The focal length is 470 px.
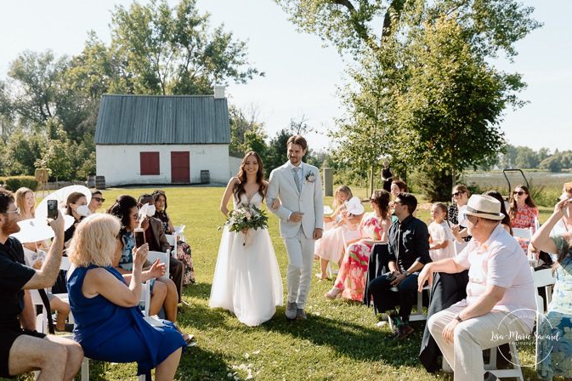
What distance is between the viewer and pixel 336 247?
8.04 meters

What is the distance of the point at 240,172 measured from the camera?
6.37 metres

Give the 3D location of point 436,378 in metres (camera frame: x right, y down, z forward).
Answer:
(1.36, 1.71, 4.30)

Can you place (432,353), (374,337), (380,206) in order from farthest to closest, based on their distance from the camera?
(380,206)
(374,337)
(432,353)

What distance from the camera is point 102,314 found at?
11.3 feet

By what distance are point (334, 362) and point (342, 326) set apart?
1.07m

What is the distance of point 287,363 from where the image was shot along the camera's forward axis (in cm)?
472

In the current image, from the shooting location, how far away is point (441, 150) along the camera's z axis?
1585 cm

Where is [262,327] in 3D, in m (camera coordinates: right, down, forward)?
(-0.29, 1.66, 5.73)

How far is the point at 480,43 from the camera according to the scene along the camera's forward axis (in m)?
28.7

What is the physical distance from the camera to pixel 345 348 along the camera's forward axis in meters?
5.08

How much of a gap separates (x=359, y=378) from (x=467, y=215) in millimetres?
1786

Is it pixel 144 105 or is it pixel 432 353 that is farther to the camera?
pixel 144 105

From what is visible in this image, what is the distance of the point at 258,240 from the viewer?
6.14 meters

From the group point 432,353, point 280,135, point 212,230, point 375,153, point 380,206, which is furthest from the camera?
point 280,135

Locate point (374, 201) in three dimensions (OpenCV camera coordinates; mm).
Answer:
(1282, 167, 6878)

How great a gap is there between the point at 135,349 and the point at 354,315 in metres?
3.38

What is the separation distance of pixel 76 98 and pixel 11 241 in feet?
177

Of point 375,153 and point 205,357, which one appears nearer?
point 205,357

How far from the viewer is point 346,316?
6107 mm

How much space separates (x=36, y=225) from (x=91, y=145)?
147ft

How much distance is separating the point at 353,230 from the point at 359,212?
13.2 inches
